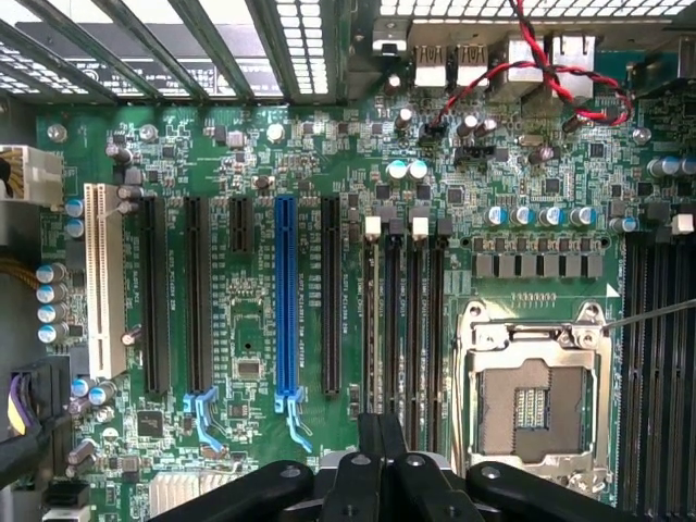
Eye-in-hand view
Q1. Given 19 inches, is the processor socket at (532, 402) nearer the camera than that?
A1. yes

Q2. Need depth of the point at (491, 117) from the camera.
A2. The camera depth at the point at (491, 117) is 7.9 inches.

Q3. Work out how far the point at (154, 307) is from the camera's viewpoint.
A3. Measured from the camera, the point at (154, 307) is 7.8 inches away.

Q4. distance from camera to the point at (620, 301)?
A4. From the lens, the point at (620, 301) is about 8.1 inches away.

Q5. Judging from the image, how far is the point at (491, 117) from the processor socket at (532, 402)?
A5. The straight-line distance between the point at (491, 117) and the processor socket at (532, 402) is 5.4 inches.

